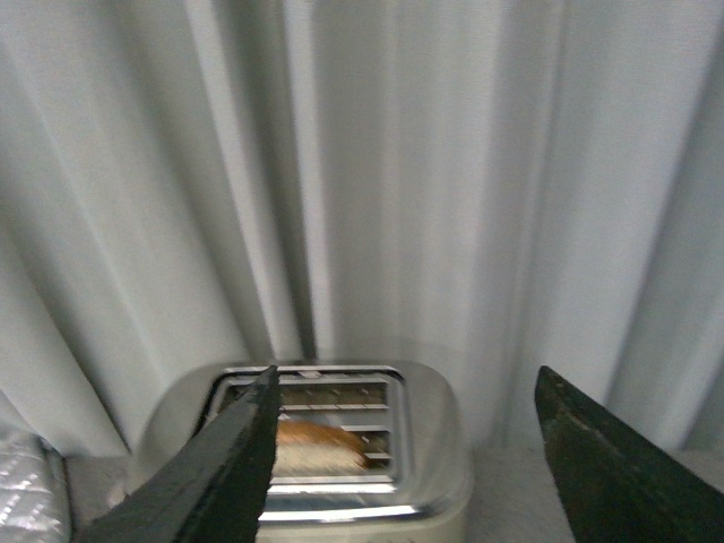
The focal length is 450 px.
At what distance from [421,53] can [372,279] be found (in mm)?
219

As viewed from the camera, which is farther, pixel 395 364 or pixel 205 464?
pixel 395 364

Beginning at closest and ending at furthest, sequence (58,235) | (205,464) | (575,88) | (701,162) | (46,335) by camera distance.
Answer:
(205,464) < (575,88) < (701,162) < (58,235) < (46,335)

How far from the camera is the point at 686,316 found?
475 mm

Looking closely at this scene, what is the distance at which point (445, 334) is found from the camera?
48.5 cm

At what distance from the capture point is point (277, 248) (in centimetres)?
43.3

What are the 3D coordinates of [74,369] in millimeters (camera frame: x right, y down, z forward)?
(-323, 103, 500)

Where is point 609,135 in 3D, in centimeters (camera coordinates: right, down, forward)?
(20.5, -11.8, 37.2)

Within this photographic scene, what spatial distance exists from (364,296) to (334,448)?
0.657 ft

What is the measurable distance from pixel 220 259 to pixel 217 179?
0.084 meters

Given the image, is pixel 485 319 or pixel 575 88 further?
pixel 485 319

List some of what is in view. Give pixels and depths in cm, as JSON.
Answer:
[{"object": "bread", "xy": [316, 446], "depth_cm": 30.4}, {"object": "toaster", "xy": [437, 434], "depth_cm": 34.0}]

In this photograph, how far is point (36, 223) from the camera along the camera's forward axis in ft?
1.418

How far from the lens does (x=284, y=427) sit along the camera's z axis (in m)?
0.307

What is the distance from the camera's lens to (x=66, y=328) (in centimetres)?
49.2

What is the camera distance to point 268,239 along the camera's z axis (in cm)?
42.2

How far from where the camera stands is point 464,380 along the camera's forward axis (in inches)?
19.89

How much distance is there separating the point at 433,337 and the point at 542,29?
30.5 cm
